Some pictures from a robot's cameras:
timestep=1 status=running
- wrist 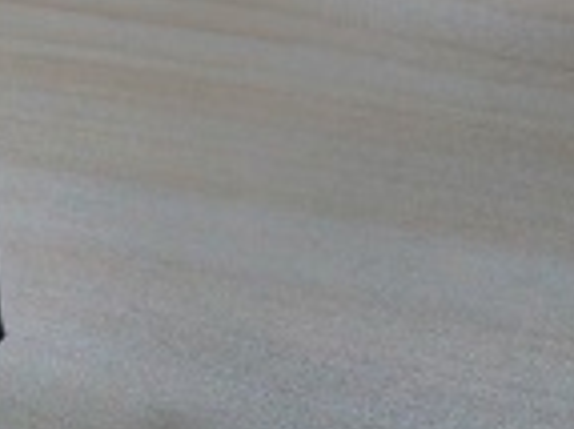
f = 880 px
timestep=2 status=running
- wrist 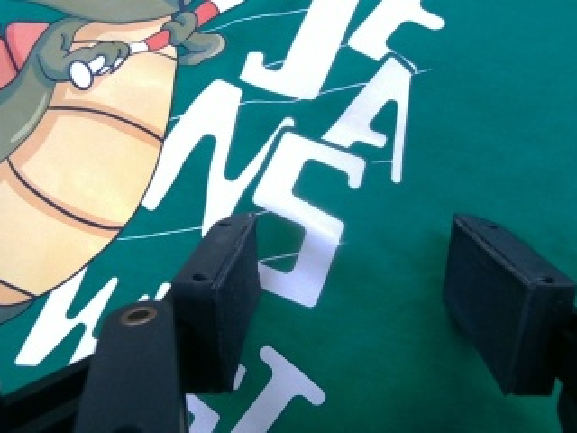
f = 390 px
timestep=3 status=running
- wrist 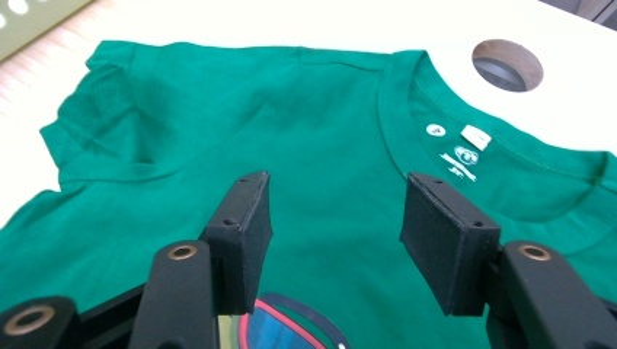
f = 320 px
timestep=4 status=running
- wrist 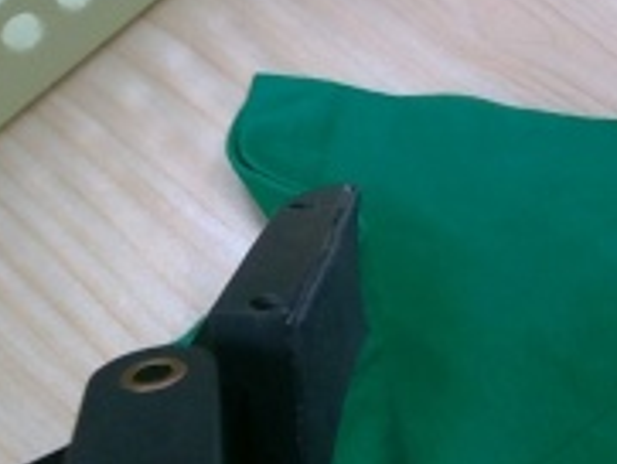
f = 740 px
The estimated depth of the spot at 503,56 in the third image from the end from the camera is 11.7 centimetres.
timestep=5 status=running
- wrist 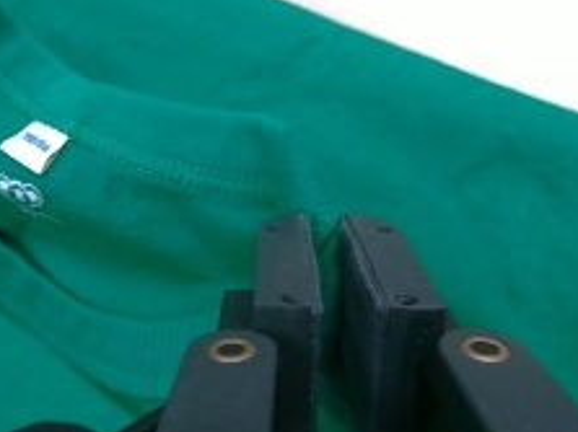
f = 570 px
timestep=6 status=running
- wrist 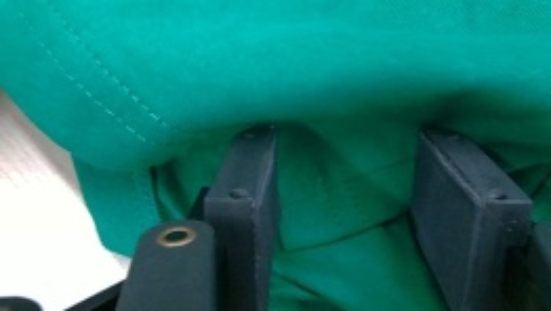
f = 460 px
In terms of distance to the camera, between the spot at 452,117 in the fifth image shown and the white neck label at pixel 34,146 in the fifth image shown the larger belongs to the spot at 452,117 in the fifth image shown.
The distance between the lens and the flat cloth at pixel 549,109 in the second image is 11.2 centimetres.
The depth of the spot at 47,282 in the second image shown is 11.2 centimetres.
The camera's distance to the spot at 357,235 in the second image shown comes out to 10.7 centimetres.
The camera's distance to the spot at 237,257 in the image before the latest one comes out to 12.6 centimetres.
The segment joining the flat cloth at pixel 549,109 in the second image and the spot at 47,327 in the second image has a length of 15.5 centimetres.
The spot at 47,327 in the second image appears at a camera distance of 10.8 centimetres.
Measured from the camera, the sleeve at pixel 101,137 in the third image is 15.8 centimetres away.
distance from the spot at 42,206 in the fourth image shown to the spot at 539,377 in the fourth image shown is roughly 12.2 centimetres
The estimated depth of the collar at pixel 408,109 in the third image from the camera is 19.1 centimetres.
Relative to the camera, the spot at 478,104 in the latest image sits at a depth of 8.7 centimetres.
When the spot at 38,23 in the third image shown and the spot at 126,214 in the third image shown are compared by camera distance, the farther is the spot at 38,23 in the third image shown.
